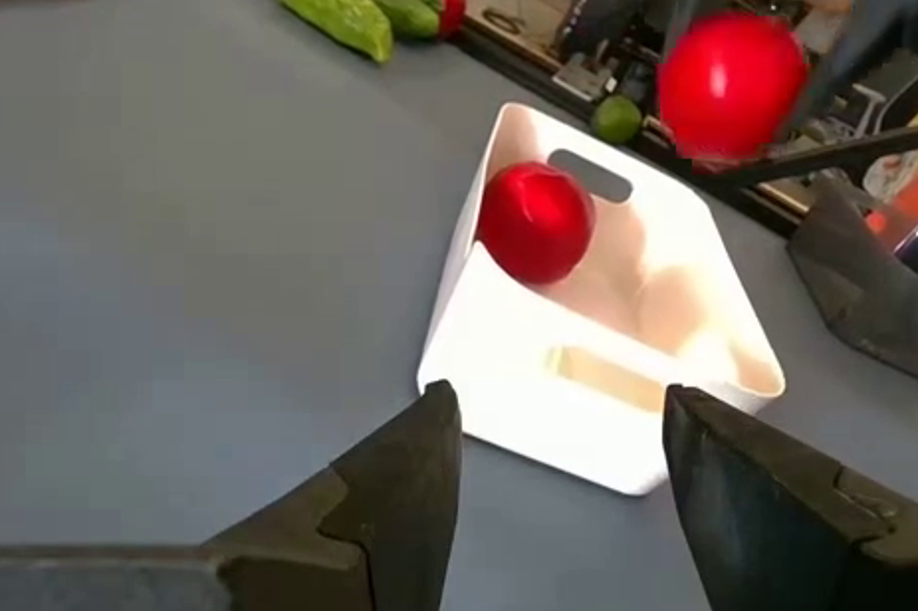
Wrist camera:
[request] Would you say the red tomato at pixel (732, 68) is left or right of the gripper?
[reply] right
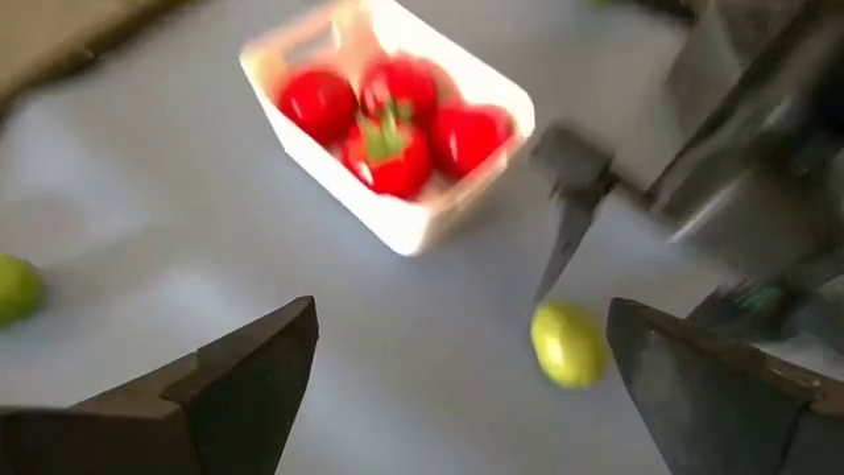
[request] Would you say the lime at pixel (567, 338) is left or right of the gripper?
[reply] right
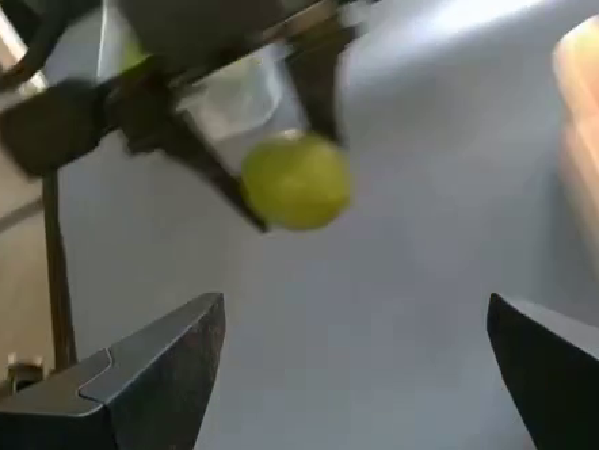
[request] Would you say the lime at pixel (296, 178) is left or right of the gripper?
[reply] left
